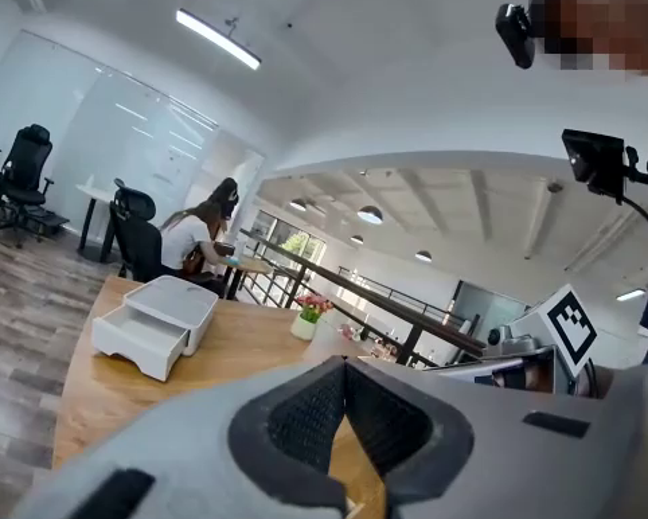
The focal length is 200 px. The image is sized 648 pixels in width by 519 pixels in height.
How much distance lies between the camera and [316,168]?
8.936 ft

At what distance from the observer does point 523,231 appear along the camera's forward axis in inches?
144.62

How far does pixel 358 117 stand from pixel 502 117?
5.442 feet

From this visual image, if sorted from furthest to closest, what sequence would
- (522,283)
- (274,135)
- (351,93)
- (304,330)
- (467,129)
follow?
(522,283) > (274,135) > (351,93) > (467,129) > (304,330)

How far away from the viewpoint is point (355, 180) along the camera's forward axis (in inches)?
208.37

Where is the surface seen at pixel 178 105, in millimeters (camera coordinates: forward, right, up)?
(2281, -2249, 2300)

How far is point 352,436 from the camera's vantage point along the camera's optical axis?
36.7cm

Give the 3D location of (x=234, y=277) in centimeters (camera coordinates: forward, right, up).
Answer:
(187.8, -85.9, -17.4)

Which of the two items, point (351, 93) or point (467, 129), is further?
point (351, 93)

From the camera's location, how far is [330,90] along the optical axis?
2.744 m

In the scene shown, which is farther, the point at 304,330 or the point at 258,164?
the point at 258,164

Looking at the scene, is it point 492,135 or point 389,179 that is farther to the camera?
point 389,179

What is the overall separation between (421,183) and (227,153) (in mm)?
4268

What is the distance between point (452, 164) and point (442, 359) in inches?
176.71

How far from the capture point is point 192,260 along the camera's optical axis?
144.7 centimetres

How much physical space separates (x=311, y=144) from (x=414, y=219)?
4638 millimetres

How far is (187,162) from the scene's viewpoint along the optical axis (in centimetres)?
267.3

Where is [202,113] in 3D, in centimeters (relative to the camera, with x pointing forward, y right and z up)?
(254.6, -194.8, 226.9)

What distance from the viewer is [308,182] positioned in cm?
659.8

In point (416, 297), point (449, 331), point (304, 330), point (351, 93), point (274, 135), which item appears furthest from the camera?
point (416, 297)

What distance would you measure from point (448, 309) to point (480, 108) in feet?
18.832

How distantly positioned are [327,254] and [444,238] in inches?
177.72

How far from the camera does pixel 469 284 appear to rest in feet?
17.341
